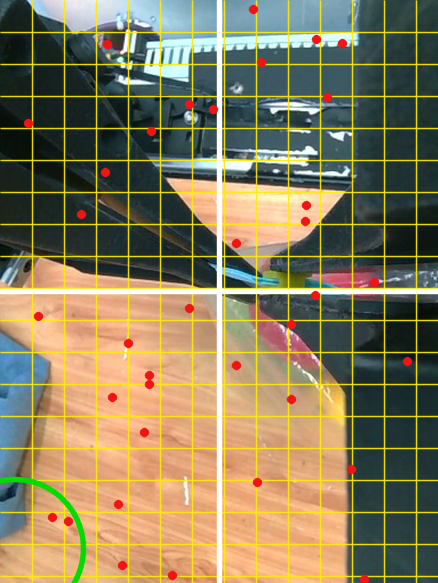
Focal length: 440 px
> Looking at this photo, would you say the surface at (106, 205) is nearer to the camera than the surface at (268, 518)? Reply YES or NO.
YES
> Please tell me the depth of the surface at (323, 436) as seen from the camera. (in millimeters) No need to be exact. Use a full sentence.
The depth of the surface at (323, 436) is 382 mm.
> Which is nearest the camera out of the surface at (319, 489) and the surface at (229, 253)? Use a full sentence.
Between the surface at (319, 489) and the surface at (229, 253), the one more in the foreground is the surface at (229, 253).
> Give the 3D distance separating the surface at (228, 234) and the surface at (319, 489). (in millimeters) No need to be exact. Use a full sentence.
The segment joining the surface at (228, 234) and the surface at (319, 489) has a length of 239 mm.
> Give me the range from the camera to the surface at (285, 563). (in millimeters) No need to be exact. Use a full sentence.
The distance between the lens and the surface at (285, 563) is 389 mm.
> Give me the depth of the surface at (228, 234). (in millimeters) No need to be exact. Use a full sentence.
The estimated depth of the surface at (228, 234) from the camera is 414 mm.
